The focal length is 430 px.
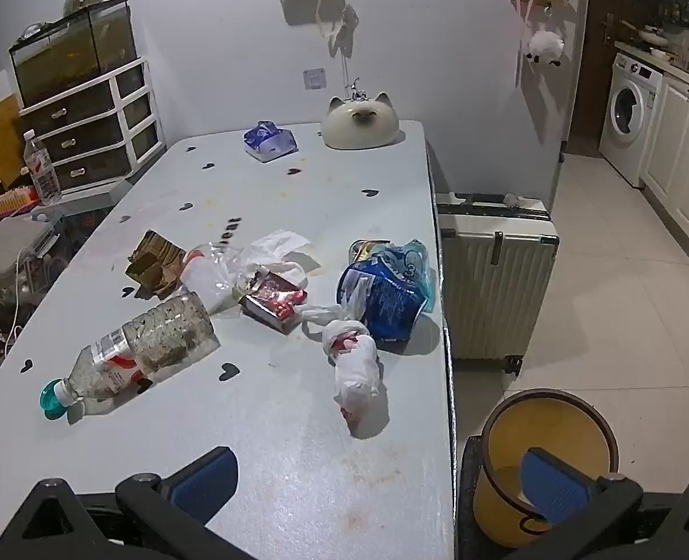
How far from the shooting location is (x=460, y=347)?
4.230 ft

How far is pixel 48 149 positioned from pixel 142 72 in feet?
1.073

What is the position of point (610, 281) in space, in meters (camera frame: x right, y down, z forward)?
(1.166, -0.036, 1.633)

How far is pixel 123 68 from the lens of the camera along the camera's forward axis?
2.950 ft

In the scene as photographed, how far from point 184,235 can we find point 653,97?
8.543 feet

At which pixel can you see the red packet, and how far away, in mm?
(274, 303), 530 mm

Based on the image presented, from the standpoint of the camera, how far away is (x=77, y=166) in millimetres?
974

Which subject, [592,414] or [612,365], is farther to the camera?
[612,365]

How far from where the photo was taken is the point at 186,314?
19.78 inches

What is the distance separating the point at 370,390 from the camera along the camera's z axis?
1.304ft

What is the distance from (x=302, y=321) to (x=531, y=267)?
75.1 centimetres

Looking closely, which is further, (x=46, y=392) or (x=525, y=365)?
(x=525, y=365)

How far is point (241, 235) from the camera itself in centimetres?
71.0

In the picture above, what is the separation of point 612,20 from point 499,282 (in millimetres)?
2706

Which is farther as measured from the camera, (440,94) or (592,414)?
(440,94)

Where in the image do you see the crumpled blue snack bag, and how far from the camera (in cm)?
(386, 294), 47.8 cm

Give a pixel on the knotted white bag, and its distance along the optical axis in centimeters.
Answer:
[355,363], 41.8 centimeters

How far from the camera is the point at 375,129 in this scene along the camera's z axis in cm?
91.1

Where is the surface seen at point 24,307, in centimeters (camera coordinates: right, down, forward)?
(-81.2, 2.9, 86.1)

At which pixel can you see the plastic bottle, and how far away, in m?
(139, 355), 0.466 m

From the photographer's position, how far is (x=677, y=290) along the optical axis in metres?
1.556
